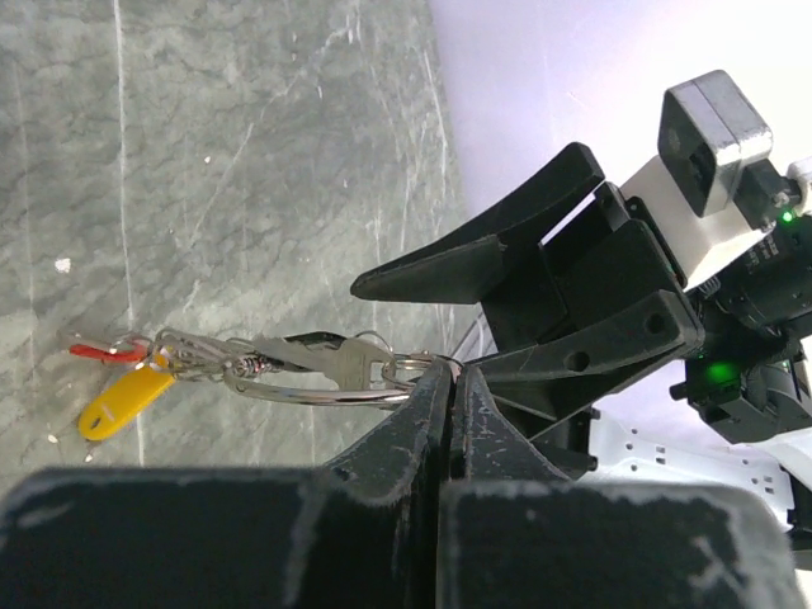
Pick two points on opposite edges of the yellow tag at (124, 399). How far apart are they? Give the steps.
Real span ≈ 3.7 cm
Edge pixels: (83, 436), (156, 372)
Span in the image = √((156 − 83)² + (436 − 372)²) = 97 px
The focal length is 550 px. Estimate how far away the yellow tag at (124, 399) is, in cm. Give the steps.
Distance = focal length × real span / span in the image = 550 × 3.7 / 97 = 21.0 cm
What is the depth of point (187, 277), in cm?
27.5
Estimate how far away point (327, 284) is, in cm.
39.0
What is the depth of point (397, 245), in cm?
49.6
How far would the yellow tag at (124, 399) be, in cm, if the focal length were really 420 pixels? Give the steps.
Distance = focal length × real span / span in the image = 420 × 3.7 / 97 = 16.0 cm
